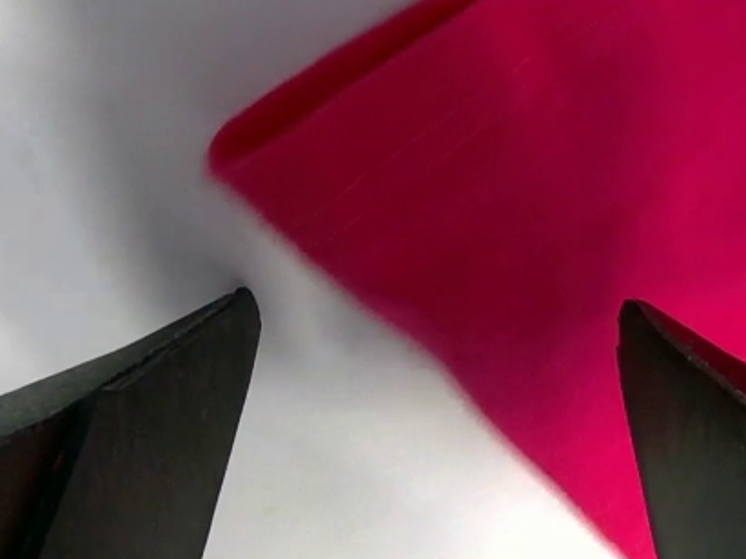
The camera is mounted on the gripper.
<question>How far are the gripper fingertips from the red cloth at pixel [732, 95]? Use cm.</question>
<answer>I'd put it at 7.5 cm.</answer>
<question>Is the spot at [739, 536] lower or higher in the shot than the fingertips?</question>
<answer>The spot at [739, 536] is lower in the shot.</answer>
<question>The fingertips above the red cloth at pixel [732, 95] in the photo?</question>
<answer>No.</answer>
